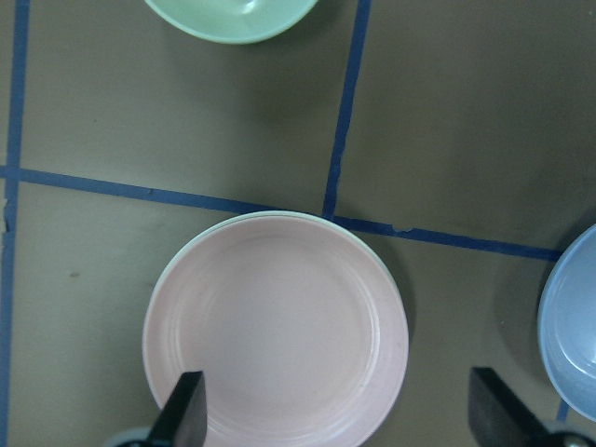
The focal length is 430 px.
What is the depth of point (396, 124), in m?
0.343
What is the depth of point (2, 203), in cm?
33.2
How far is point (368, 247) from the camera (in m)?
0.358
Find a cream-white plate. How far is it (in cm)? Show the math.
Location: (276, 303)
Edges: (143, 329), (407, 329)
Apparent size = 407 − 143 = 264 px
Actual size ≈ 20.2 cm
Distance from the camera = focal length × actual size / apparent size = 430 × 20.2 / 264 = 32.9 cm
